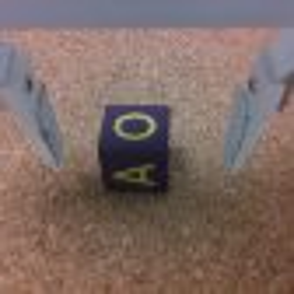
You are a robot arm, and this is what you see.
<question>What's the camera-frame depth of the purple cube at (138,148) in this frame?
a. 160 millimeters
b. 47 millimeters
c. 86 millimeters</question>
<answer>a.</answer>
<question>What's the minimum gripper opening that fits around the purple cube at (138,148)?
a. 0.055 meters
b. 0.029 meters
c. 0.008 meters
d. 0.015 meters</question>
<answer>b.</answer>
